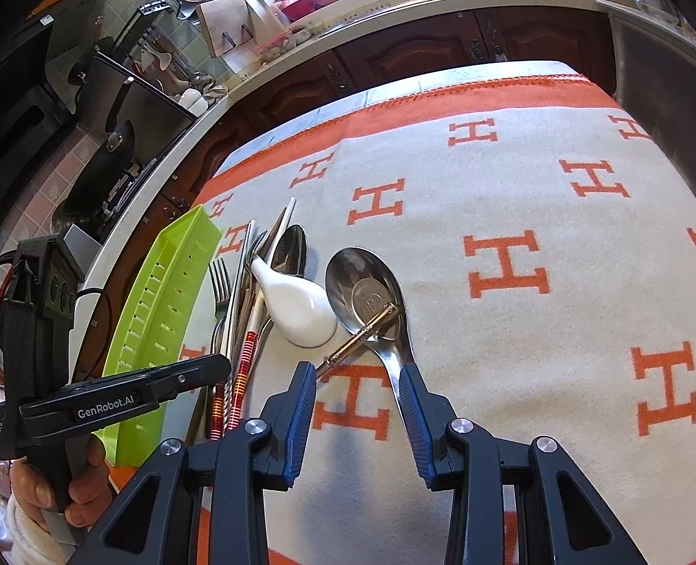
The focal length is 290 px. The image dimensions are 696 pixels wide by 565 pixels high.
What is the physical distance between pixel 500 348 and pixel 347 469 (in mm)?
100

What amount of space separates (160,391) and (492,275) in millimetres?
199

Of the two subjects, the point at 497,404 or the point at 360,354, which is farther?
the point at 360,354

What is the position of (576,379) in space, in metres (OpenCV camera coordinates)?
(0.107, 0.043, 0.098)

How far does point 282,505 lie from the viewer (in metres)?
0.128

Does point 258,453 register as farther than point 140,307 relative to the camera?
No

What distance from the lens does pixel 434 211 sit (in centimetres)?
19.3

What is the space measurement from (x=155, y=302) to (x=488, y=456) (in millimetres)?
284

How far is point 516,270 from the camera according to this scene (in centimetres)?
14.2

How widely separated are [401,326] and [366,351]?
0.083 ft

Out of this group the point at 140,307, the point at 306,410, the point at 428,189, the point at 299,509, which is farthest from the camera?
the point at 140,307

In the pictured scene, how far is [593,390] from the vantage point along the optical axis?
90 mm

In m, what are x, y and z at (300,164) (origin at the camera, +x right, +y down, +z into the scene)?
(-0.058, -0.146, 0.331)

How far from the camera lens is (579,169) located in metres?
0.151

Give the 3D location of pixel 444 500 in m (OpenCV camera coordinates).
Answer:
(0.043, 0.098, 0.098)

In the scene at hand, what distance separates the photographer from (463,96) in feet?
0.879

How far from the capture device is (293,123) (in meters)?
0.463

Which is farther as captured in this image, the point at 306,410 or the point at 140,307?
the point at 140,307

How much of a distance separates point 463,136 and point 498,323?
18.3 cm

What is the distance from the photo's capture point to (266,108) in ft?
2.425

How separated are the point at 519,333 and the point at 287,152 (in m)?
0.371

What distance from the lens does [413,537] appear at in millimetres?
92

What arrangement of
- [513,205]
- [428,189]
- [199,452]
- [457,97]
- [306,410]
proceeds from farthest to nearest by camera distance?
[457,97]
[428,189]
[513,205]
[306,410]
[199,452]
